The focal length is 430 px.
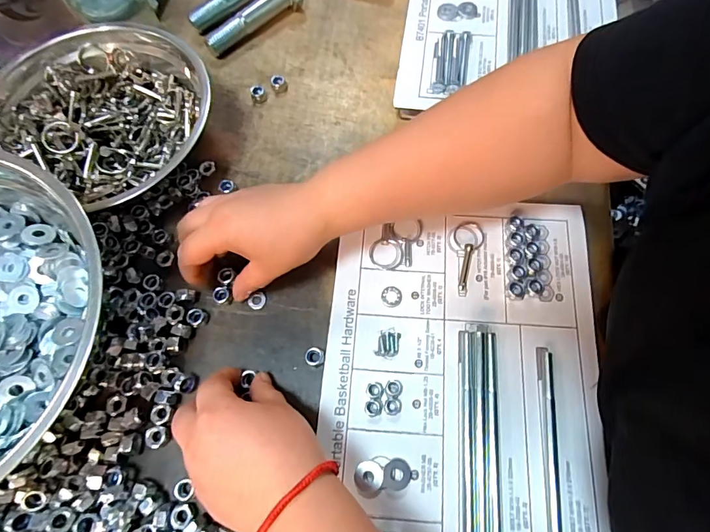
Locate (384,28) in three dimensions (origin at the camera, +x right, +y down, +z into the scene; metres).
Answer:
(0.036, -0.281, 0.503)

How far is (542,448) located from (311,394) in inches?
7.37

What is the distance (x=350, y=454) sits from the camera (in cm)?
33.1

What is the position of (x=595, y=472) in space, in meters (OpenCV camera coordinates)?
(0.183, 0.157, 0.316)

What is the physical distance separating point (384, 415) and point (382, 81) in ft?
1.15

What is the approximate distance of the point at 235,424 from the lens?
0.27m

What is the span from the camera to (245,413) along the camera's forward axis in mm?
277

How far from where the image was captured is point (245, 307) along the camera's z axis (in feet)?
1.26

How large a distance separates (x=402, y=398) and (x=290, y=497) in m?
0.13

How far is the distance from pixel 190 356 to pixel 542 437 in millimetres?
296

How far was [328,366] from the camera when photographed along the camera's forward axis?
35.7cm

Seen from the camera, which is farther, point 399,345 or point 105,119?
point 105,119

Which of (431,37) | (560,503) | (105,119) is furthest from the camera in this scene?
(431,37)

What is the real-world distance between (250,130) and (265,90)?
52 mm

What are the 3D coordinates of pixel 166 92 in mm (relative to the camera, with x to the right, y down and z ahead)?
(-187, -173, 434)

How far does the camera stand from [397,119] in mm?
451

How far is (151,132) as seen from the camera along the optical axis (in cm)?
42.7

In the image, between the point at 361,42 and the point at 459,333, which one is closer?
the point at 459,333

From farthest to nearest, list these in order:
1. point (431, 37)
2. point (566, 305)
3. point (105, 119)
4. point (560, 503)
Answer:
point (431, 37) > point (105, 119) > point (566, 305) > point (560, 503)

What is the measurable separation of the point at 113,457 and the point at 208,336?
110 millimetres

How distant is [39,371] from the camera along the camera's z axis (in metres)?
0.32

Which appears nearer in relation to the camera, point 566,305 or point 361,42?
point 566,305

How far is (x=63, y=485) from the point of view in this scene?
0.32 meters
